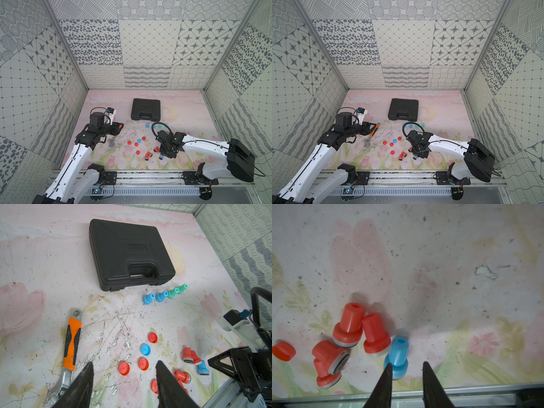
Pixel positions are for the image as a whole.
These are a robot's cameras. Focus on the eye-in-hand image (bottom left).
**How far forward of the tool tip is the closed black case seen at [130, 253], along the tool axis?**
274 millimetres

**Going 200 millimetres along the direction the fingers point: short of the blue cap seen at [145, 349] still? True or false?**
false

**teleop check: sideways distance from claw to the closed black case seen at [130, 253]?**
right 14 millimetres

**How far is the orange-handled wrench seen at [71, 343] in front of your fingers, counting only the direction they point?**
117 millimetres

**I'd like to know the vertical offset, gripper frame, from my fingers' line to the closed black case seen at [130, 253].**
up 60 millimetres

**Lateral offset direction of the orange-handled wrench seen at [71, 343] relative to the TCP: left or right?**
left

